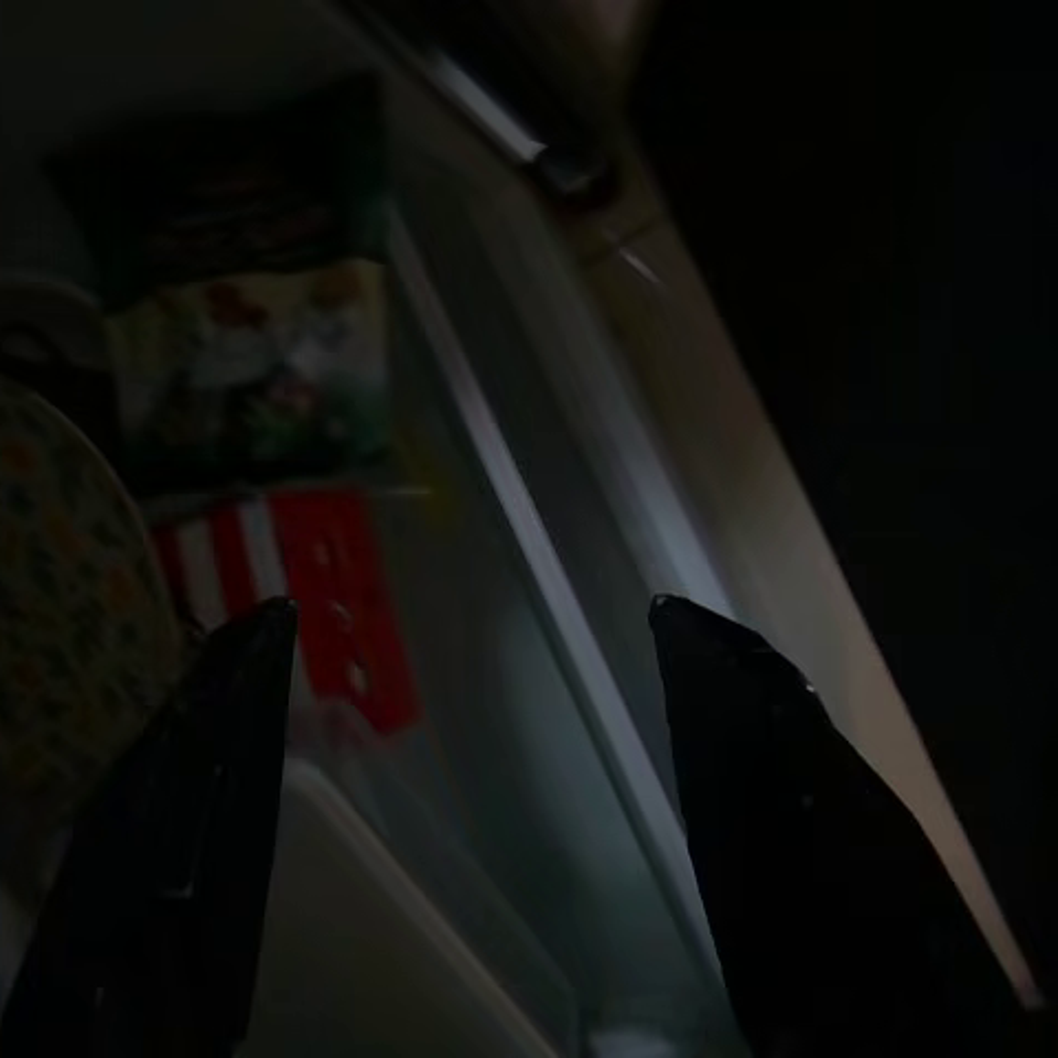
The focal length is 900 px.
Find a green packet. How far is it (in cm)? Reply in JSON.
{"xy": [236, 225], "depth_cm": 36.1}
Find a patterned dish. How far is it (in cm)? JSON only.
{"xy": [16, 538], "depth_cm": 31.9}
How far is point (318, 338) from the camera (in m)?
0.360
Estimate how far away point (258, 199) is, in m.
0.363
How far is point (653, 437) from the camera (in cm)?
62.5
